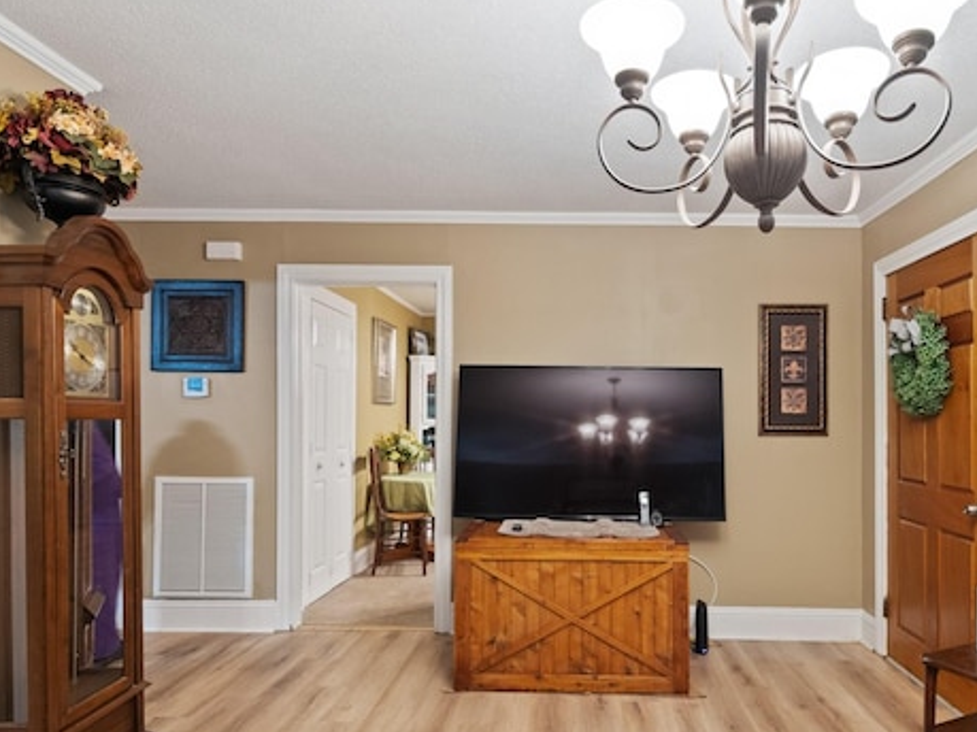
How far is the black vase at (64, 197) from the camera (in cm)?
204.9
